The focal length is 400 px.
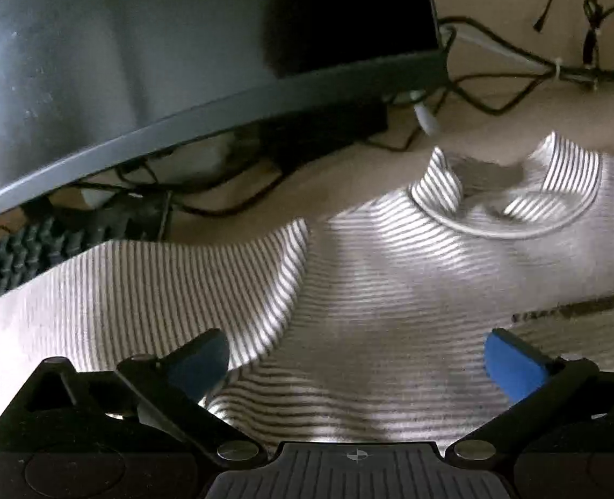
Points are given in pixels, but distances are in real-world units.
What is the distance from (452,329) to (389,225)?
0.274 feet

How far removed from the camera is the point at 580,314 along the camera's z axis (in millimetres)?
144

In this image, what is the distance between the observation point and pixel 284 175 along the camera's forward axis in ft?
1.12

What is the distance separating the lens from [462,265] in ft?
0.63

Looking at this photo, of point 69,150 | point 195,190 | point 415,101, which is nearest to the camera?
point 69,150

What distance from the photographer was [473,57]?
336 millimetres

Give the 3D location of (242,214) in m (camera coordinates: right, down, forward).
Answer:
(-0.050, -0.026, 0.309)

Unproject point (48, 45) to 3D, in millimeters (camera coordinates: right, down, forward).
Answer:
(-166, -122, 188)

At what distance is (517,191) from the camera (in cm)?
22.1

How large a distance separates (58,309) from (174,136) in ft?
0.39

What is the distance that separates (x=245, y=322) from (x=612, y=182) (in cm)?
22.7

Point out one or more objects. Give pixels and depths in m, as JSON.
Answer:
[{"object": "tan table", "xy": [515, 117], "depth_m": 0.312}, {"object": "collar", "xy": [505, 198], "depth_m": 0.217}, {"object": "dark monitor", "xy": [138, 15], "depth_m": 0.178}, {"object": "striped polo shirt", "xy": [407, 278], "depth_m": 0.200}]

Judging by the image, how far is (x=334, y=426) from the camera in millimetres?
132

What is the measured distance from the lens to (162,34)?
18.3 centimetres

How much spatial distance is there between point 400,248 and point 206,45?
0.496 feet

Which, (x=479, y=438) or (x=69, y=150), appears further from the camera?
(x=69, y=150)

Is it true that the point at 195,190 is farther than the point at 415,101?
Yes

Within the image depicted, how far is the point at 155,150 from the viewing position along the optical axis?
21.5cm
